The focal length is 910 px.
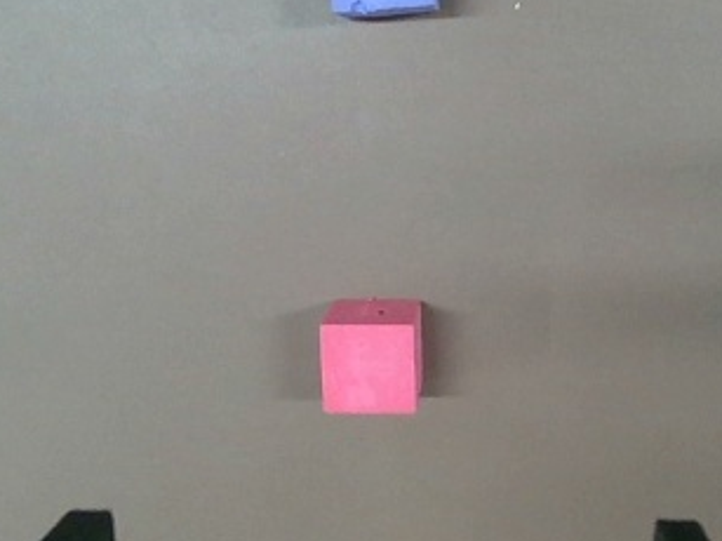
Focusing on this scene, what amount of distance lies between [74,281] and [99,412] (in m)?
0.098

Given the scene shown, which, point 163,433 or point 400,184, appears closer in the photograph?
point 400,184

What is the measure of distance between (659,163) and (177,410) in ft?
1.239

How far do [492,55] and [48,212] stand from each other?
0.323 m

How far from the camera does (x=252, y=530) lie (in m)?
0.683

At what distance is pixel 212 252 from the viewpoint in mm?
640

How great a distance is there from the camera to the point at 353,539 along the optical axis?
2.212ft

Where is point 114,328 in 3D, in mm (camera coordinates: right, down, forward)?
(-172, 40, 661)

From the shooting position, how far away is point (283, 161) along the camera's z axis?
619mm

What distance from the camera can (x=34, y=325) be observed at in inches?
26.30

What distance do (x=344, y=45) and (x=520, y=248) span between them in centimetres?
17.9

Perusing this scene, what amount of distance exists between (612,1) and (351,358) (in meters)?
0.284

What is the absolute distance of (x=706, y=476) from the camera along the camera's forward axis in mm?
629

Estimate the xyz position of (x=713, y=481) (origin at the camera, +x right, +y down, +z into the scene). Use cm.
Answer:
(24.9, 14.8, 62.9)

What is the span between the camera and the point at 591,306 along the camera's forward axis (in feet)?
2.013

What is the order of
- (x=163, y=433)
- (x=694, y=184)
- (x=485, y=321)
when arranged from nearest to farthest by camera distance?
(x=694, y=184)
(x=485, y=321)
(x=163, y=433)

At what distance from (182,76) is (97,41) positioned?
0.200 feet

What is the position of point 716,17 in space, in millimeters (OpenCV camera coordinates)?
(229, -163, 561)

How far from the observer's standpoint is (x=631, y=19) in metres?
0.569

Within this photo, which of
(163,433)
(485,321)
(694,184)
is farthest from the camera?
(163,433)

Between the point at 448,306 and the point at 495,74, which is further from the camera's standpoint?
the point at 448,306

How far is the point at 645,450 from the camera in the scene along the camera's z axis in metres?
0.631

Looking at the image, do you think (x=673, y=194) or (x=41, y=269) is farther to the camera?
(x=41, y=269)
